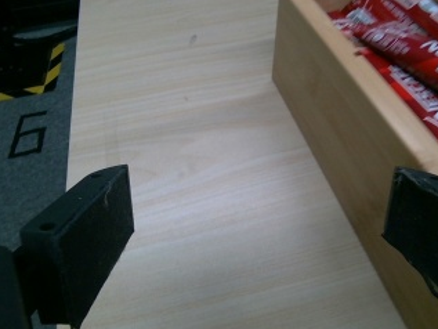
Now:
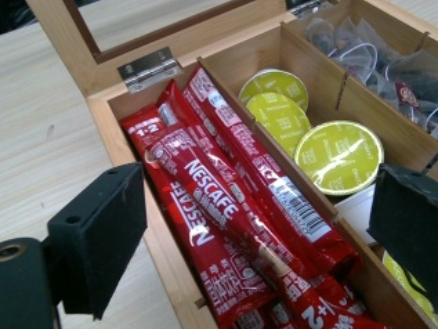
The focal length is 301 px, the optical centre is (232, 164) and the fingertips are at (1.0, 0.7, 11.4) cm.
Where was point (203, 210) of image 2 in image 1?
out of view
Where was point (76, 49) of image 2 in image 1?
out of view
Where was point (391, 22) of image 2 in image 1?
out of view
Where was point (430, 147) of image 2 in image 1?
out of view
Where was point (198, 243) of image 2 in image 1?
[435, 118]
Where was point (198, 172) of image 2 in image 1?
out of view
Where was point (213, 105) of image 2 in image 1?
[426, 11]
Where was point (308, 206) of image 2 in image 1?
out of view
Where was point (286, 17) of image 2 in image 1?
out of view
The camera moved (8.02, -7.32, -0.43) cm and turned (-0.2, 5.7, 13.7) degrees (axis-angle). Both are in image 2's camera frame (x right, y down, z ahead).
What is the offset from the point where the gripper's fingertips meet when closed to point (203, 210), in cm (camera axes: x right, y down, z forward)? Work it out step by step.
Same point in image 1: out of view, so can't triangulate
Depth ≈ 13.8 cm
Right of the camera = (x − centre x) × depth / focal length = (203 − 232) × 13.8 / 301 = -1.3 cm
Down from the camera = (y − centre y) × depth / focal length = (210 − 164) × 13.8 / 301 = 2.1 cm
Offset = (right, down, depth) − fingertips = (-1.3, 2.1, 13.8) − (1.0, 0.7, 11.4) = (-2.3, 1.4, 2.4) cm
If I closed now, would that point be between the fingertips? no
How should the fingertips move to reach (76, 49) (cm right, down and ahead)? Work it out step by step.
Same point in image 1: out of view, so can't triangulate
Depth ≈ 18.3 cm
Right of the camera ≈ -9.6 cm
Down from the camera ≈ -7.1 cm
Offset = (right, down, depth) − fingertips = (-9.6, -7.1, 18.3) − (1.0, 0.7, 11.4) = (-10.6, -7.8, 6.9) cm
If I closed now, would that point be between the fingertips? no
